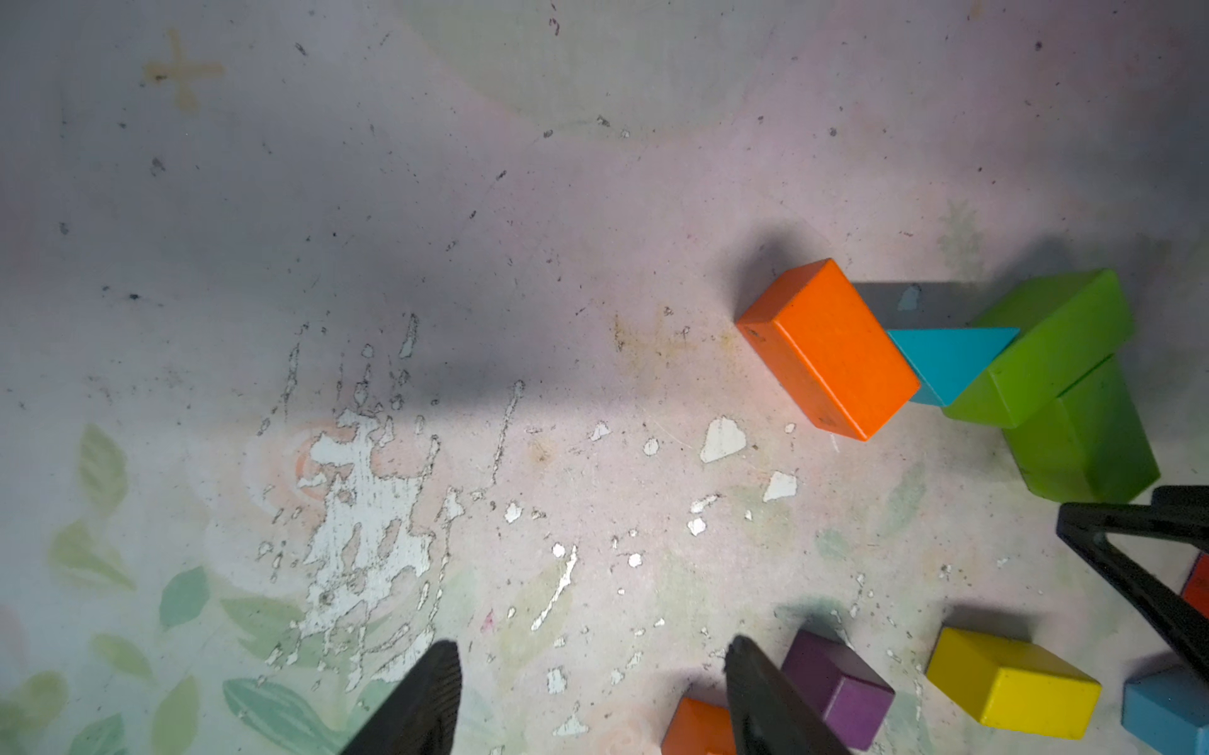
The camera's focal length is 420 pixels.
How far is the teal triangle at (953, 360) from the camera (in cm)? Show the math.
Actual size ≈ 2.5 cm
Opposite edges: (953, 329), (954, 399)
Size in pixels = √((954 − 953)² + (399 − 329)²) = 70 px
Depth = focal length × actual size ÷ size in pixels = 420 × 2.5 ÷ 70 = 15.0 cm
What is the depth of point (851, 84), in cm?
16.6
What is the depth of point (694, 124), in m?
0.161
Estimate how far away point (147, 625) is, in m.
0.162
